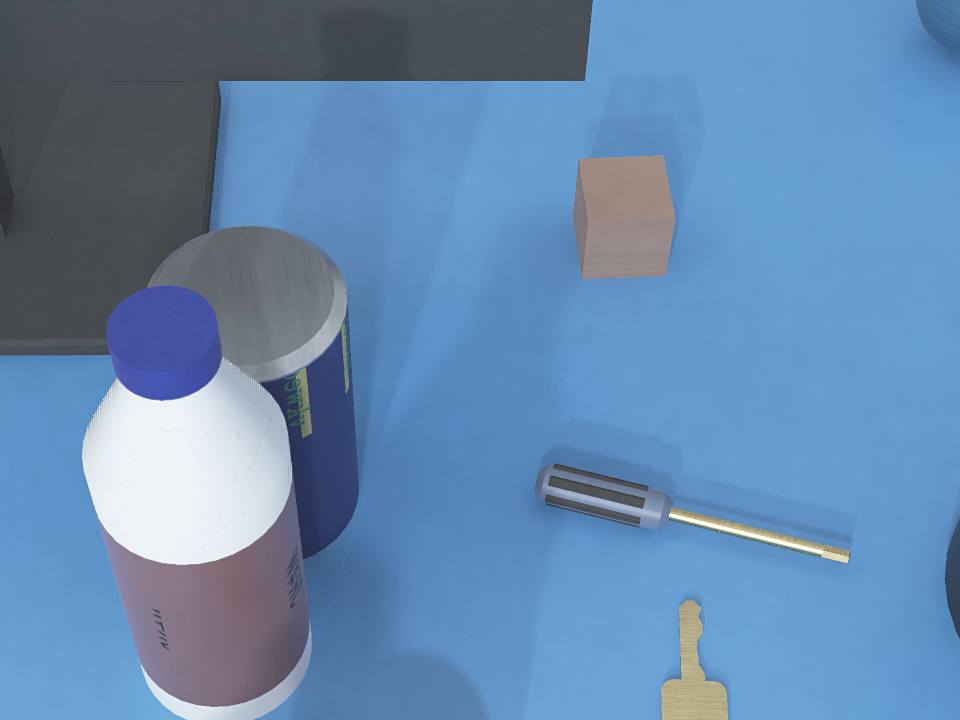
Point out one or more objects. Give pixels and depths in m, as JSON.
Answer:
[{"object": "bottle", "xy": [198, 513], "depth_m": 0.489}]

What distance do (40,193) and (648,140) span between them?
10.51 inches

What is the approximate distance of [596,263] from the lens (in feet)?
2.333

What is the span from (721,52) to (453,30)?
19.0 centimetres

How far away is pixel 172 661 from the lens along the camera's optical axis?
559mm

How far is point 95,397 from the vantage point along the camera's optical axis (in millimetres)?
676

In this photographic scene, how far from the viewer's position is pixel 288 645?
575 mm

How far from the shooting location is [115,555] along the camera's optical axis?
1.710ft

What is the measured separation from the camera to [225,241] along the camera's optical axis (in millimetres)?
566

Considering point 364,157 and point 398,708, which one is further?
point 364,157

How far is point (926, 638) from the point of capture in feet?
2.036

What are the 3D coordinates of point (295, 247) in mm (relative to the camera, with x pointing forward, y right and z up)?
(565, -61, 37)

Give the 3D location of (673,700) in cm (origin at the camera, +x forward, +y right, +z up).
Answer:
(60.0, 6.8, -11.9)

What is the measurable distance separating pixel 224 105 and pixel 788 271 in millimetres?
263

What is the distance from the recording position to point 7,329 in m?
0.683

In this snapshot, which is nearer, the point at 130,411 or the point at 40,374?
the point at 130,411

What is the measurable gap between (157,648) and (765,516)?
23.5cm

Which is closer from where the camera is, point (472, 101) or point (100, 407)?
point (100, 407)
